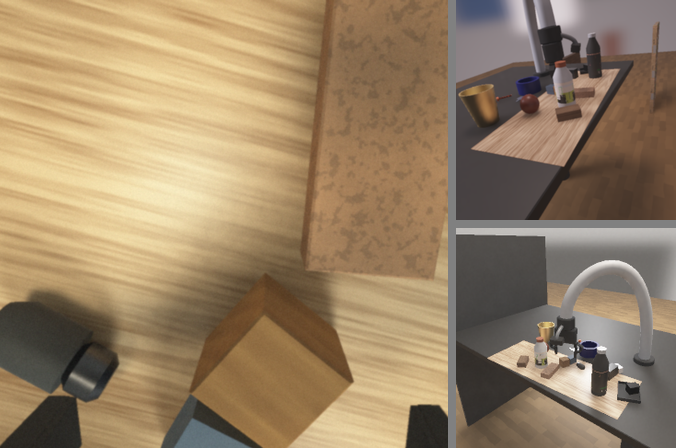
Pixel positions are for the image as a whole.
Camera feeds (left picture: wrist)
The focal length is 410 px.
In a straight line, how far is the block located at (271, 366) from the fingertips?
0.8 inches
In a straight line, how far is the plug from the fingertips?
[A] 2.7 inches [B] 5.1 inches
A
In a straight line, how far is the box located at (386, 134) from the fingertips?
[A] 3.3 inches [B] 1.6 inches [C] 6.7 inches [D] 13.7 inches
A
